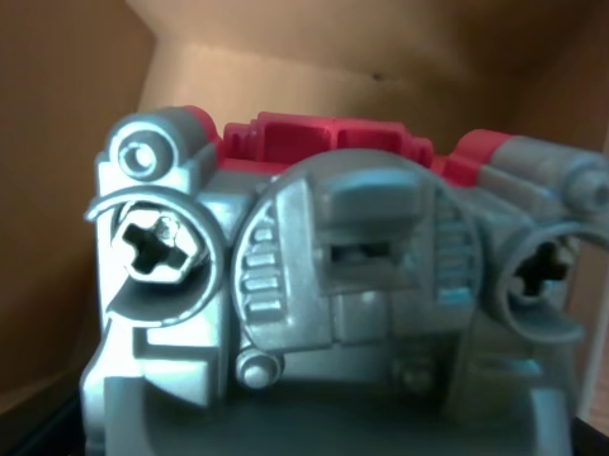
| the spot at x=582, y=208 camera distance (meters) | 0.063 |
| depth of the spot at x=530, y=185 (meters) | 0.067 |
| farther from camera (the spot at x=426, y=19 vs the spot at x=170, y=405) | spot at x=426, y=19 |
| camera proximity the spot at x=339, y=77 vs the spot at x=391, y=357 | spot at x=391, y=357 |
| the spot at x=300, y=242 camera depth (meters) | 0.061 |
